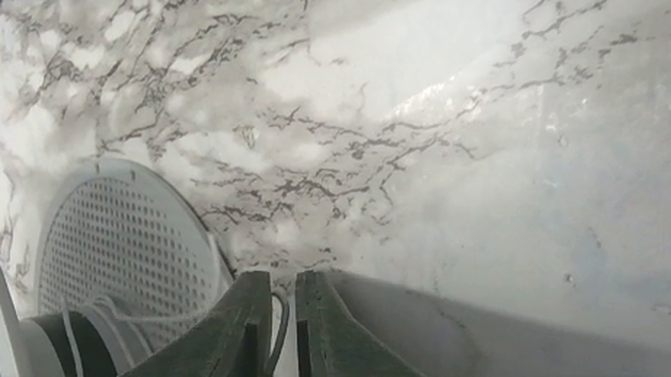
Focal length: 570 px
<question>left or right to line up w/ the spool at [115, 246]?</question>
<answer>Left, I think.</answer>
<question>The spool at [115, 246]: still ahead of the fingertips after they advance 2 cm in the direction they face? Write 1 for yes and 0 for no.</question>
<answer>1</answer>
